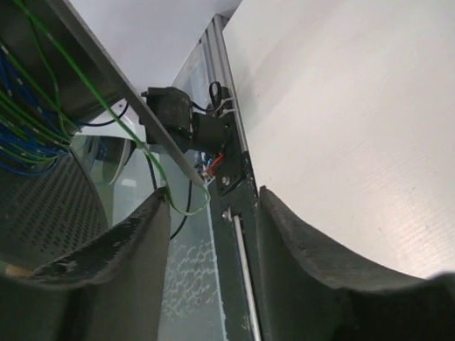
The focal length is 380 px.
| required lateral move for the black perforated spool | left |
